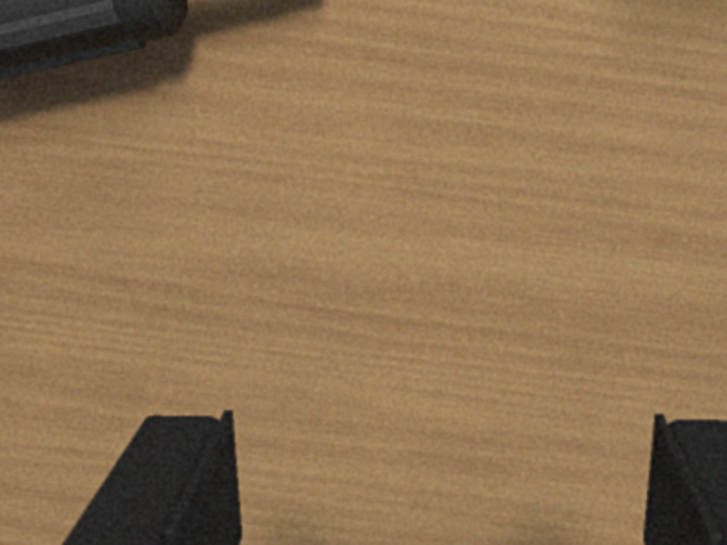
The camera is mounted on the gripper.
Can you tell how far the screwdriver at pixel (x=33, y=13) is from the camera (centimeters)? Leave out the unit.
19.5
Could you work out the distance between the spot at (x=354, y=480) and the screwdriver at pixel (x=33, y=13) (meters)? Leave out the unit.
0.134
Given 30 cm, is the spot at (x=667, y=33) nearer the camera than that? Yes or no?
yes
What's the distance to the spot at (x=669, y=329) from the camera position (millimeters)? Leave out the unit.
219
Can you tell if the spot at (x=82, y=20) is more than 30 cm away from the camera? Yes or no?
no
